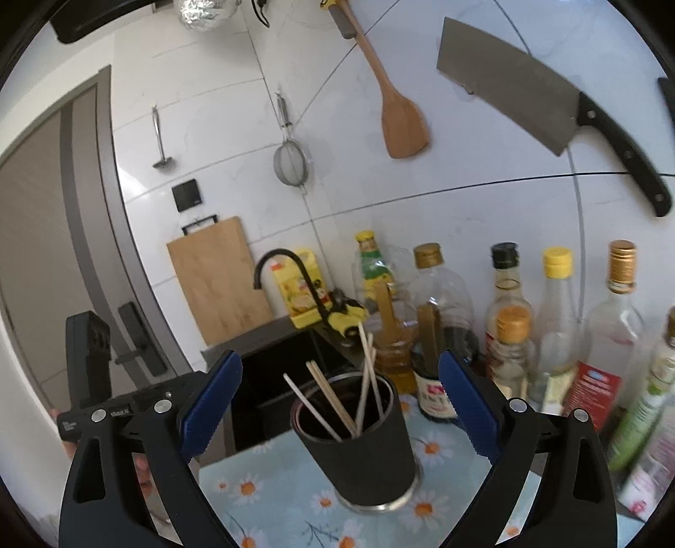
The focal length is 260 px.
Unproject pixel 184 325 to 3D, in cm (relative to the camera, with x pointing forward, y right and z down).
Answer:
(75.1, -50.6, 15.1)

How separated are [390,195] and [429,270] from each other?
8.31 inches

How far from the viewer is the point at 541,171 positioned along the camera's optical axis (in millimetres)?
188

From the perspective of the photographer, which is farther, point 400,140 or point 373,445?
point 400,140

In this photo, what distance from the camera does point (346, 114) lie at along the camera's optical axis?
0.440m

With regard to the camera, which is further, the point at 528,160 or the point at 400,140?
the point at 400,140

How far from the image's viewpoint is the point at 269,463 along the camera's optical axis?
33.9 centimetres

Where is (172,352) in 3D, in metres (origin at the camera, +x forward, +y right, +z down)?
(0.747, -0.571, 0.251)

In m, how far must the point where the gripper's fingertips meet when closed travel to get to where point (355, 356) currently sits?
0.481

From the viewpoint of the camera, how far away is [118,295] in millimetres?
654

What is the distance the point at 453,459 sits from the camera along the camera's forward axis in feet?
0.842

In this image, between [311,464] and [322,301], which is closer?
[311,464]

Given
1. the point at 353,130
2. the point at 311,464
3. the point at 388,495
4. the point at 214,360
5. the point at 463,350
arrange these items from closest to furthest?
1. the point at 388,495
2. the point at 463,350
3. the point at 311,464
4. the point at 353,130
5. the point at 214,360

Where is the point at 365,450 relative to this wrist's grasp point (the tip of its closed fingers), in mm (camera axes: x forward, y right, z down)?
(58, 23, 110)

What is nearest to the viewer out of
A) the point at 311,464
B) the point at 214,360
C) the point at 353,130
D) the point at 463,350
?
the point at 463,350

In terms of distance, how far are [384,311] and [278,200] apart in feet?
2.002

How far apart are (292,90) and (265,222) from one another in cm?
43.2

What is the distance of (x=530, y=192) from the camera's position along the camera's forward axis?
212 mm

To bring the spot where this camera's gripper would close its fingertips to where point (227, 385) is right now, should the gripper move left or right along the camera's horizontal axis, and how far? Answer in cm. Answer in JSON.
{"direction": "left", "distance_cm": 4.6}

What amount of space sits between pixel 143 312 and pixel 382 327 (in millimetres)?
791

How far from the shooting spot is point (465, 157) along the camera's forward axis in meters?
0.272

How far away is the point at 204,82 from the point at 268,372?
105.6 centimetres

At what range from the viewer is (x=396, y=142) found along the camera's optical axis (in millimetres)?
355

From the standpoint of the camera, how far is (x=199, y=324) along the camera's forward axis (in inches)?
29.49

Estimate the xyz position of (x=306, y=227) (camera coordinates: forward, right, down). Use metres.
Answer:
(0.878, -0.103, -0.180)

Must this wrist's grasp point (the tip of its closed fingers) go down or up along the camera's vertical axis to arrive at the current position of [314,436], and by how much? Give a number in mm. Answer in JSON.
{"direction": "down", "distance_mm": 136}

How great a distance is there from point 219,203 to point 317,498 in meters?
0.811
